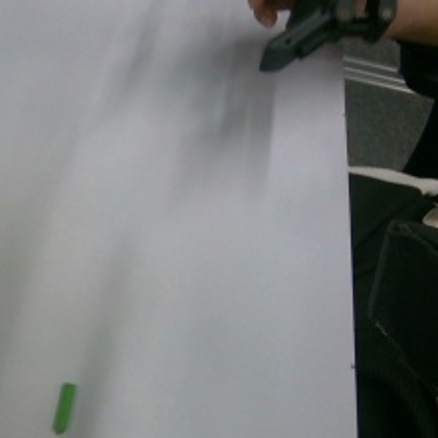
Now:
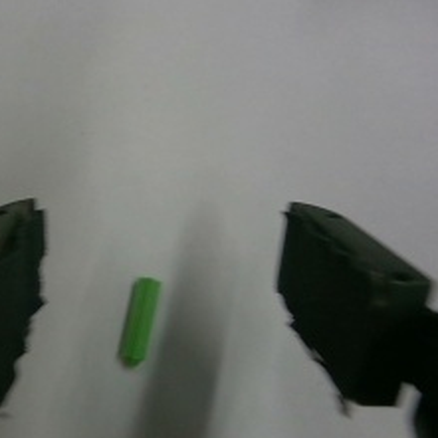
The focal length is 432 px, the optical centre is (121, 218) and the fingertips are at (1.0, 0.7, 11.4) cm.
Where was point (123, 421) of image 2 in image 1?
out of view
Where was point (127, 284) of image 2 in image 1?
[58, 385]
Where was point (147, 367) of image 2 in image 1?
[68, 435]
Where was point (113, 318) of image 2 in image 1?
[50, 406]
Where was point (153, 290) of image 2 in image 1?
[72, 390]
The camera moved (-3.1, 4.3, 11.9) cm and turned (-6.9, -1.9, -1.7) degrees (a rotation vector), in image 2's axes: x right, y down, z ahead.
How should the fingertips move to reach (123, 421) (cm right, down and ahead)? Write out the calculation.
In image 1: out of view, so can't triangulate
Depth ≈ 12.0 cm
Right of the camera = (x - centre x) × depth / focal length = (123 - 121) × 12.0 / 432 = 0.1 cm
Down from the camera = (y - centre y) × depth / focal length = (421 - 218) × 12.0 / 432 = 5.6 cm
Offset = (right, down, depth) - fingertips = (0.1, 5.6, 12.0) - (1.0, 0.7, 11.4) = (-0.9, 4.9, 0.6) cm
Between the fingers? no
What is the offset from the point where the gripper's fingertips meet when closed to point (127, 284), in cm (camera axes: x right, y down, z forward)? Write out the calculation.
In image 1: (58, 385)
Lens distortion: small
With the camera's turn undone = (58, 385) rotated by (6.9, 1.9, 1.7) degrees = (71, 325)
Shift in x = 71 - 127 = -56 px
Pixels from centre = 71 - 121 = -50 px
Depth = (focal length × move right - pixels from centre × move ahead) / shift = (432 × (-3.1) - (-50) × 11.9) / (-56) = (-1339.2 - (-595)) / (-56) = -744.2 / (-56) = 13.3 cm
Right of the camera = (x - centre x) × depth / focal length = (127 - 121) × 13.3 / 432 = 0.2 cm
Down from the camera = (y - centre y) × depth / focal length = (284 - 218) × 13.3 / 432 = 2.0 cm
Offset = (right, down, depth) - fingertips = (0.2, 2.0, 13.3) - (1.0, 0.7, 11.4) = (-0.8, 1.3, 1.9) cm
Between the fingers? no
